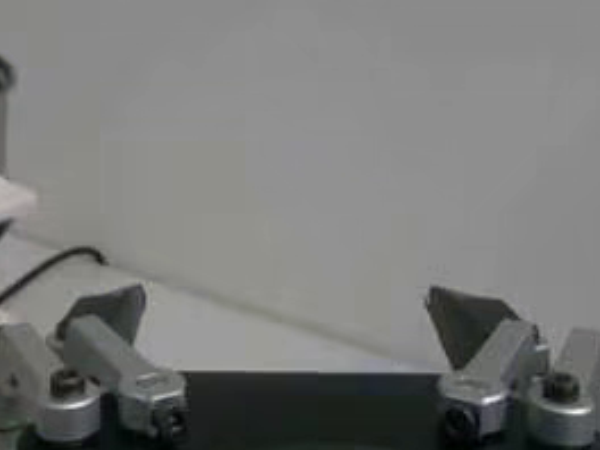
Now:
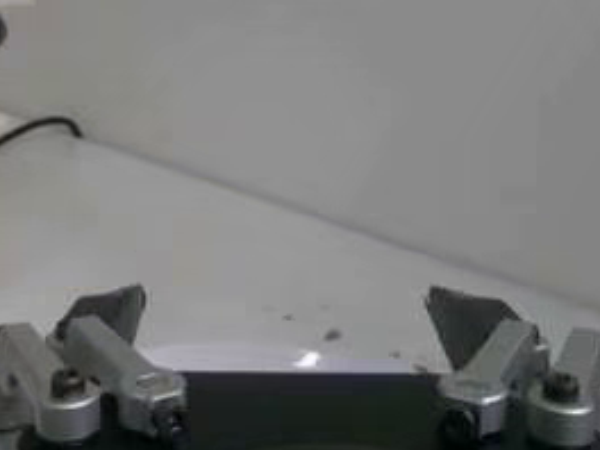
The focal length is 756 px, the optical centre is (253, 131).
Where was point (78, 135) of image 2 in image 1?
[105, 264]
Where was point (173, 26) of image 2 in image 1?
[190, 157]
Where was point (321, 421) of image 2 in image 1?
on the gripper
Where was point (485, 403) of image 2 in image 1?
on the gripper
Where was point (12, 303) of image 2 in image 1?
out of view
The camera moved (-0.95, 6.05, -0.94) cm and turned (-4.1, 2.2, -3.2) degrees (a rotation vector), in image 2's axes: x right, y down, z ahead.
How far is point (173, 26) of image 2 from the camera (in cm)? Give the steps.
In image 1: (190, 157)
Lens distortion: small
With the camera's turn undone = (190, 157) rotated by (4.1, -2.2, 3.2) degrees = (161, 99)
Shift in y = 99 − 26 = 73 px
Pixels from centre = 99 − 131 = -32 px
Depth = (focal length × move down − pixels from centre × move ahead) ÷ shift = (756 × 6.05 − (-32) × (-0.94)) ÷ 73 = (4573.8 − 30.08) ÷ 73 = 4543.72 ÷ 73 = 62.2 cm
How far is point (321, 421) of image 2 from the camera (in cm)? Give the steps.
In image 1: it moves with the camera, so can't triangulate
Estimated depth ≈ 15.2 cm
